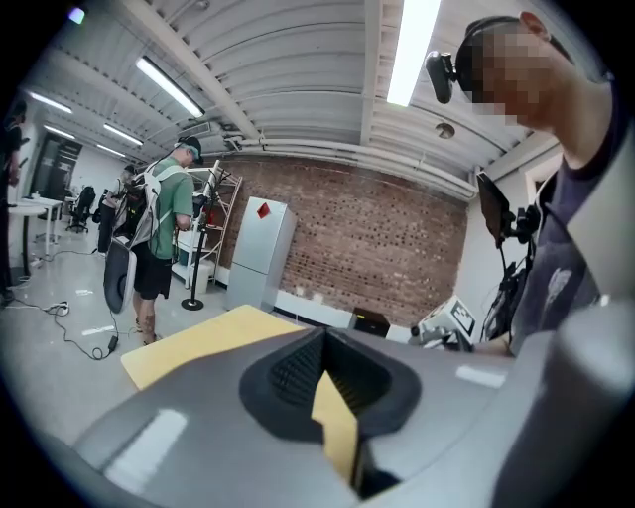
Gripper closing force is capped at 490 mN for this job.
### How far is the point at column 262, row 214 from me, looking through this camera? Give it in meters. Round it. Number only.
1.6

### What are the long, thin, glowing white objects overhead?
They are ceiling lights.

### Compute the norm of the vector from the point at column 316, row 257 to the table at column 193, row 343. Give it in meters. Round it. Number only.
1.9

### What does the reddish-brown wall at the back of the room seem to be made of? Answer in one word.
Brick

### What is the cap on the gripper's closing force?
The closing force is capped at 490 mN.

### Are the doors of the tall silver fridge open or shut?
They are shut

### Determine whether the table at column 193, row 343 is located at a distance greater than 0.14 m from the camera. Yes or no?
yes

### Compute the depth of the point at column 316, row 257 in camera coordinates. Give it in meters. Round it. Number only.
2.2

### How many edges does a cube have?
Twelve edges

